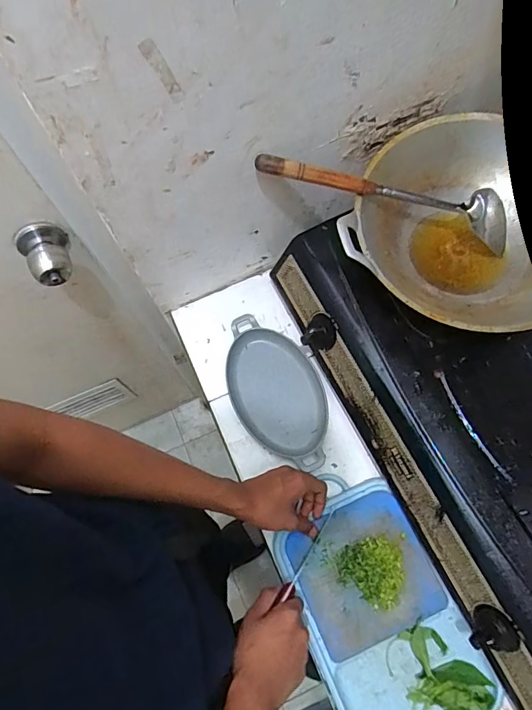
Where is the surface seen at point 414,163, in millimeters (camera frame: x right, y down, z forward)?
(199, -256, 601)

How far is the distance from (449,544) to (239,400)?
1.139 ft

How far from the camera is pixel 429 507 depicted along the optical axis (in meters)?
0.566

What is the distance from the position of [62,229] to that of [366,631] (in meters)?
0.662

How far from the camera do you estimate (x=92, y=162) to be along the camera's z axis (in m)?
0.440

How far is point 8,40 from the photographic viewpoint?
32.0 centimetres

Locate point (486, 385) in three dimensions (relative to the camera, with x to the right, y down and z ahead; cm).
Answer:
(28.0, 3.9, 56.9)

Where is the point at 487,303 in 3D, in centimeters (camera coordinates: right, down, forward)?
(28.2, -6.5, 57.1)

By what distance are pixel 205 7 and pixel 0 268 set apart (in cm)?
43.3

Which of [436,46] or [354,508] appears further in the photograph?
[354,508]

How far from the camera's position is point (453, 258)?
61.1 centimetres

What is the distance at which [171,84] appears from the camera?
1.333ft

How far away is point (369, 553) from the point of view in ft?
1.942

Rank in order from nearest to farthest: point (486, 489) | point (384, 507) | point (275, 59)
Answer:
point (275, 59)
point (486, 489)
point (384, 507)

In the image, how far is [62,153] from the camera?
16.55 inches

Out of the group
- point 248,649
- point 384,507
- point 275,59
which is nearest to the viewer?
point 275,59

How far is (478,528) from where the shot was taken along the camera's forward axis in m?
0.531

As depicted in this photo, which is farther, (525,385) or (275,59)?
(525,385)

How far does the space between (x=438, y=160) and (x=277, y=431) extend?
1.457ft

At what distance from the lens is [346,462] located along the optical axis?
2.183 feet

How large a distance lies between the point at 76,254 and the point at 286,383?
370mm

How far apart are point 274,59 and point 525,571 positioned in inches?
23.75

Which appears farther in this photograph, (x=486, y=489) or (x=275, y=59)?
(x=486, y=489)
